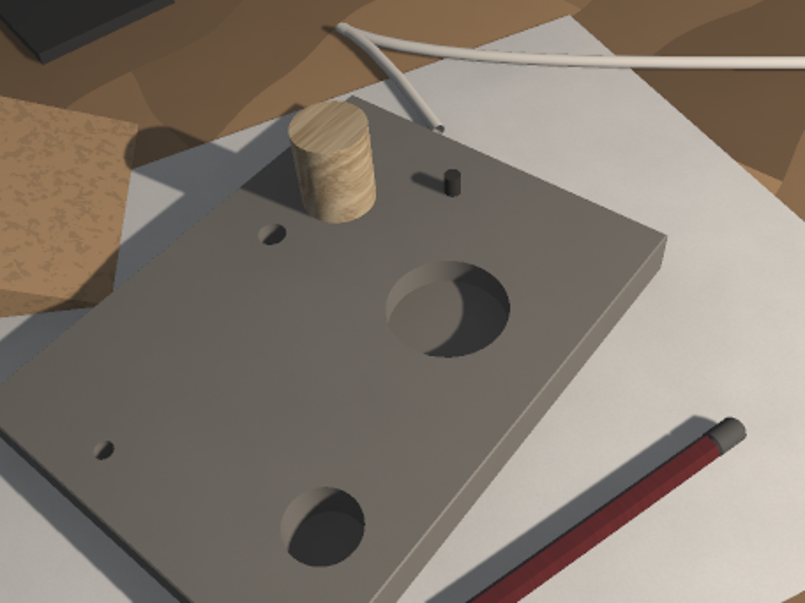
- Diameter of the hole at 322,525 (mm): 22
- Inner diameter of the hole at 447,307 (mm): 38
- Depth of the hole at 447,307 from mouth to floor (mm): 10
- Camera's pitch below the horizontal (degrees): 51
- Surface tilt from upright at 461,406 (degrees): 90
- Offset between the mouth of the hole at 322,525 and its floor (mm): 14
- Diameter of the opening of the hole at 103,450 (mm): 6
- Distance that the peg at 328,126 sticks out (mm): 32
